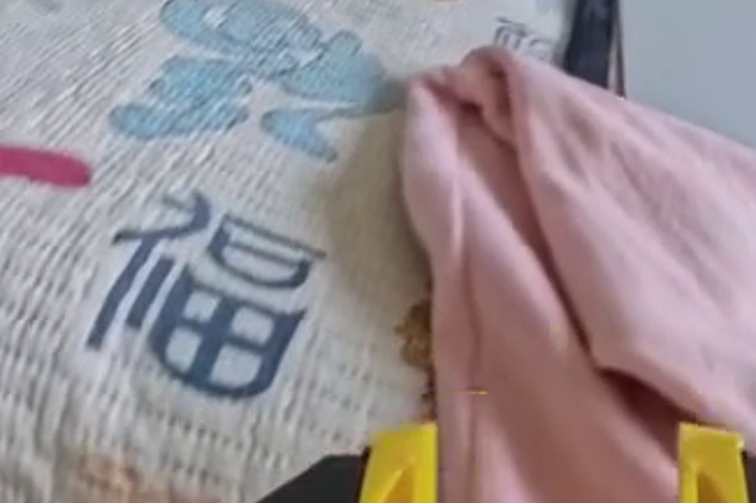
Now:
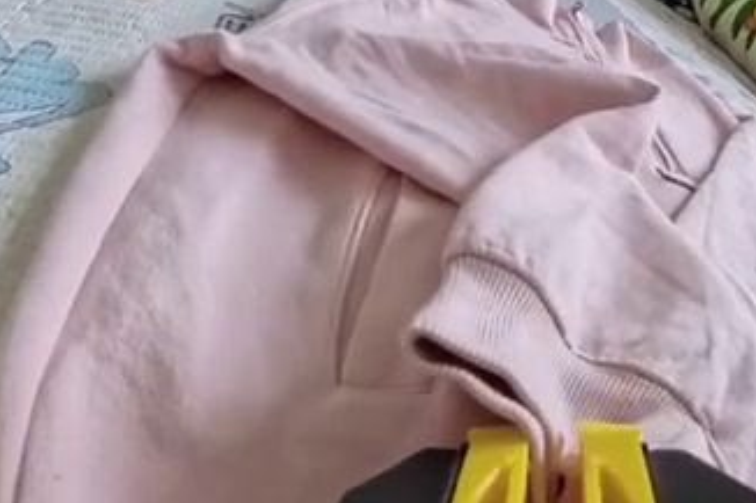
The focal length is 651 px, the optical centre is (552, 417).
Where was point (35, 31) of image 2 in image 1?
[340, 20]
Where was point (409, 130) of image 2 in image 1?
[666, 183]
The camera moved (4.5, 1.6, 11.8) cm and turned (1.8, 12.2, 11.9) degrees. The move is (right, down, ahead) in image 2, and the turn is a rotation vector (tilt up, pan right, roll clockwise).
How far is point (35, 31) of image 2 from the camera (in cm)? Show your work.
Match in image 1: (340, 20)
Lens distortion: too large to triangulate
Depth by eye ≈ 40.0 cm
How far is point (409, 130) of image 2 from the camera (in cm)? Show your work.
Match in image 1: (666, 183)
Lens distortion: too large to triangulate
Depth by eye ≈ 44.7 cm
